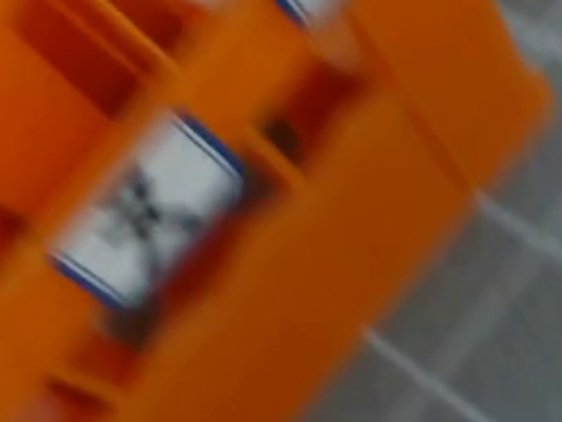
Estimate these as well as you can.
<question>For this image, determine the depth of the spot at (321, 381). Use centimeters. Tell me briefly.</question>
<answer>The spot at (321, 381) sits about 33.7 cm away.</answer>
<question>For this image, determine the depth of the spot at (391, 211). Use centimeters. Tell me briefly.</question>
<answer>The spot at (391, 211) sits about 31.6 cm away.</answer>
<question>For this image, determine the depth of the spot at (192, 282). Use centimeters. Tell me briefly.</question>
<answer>The spot at (192, 282) sits about 28.0 cm away.</answer>
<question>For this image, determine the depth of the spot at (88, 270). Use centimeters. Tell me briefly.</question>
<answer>The spot at (88, 270) sits about 23.4 cm away.</answer>
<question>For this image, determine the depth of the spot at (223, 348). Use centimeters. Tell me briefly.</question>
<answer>The spot at (223, 348) sits about 29.4 cm away.</answer>
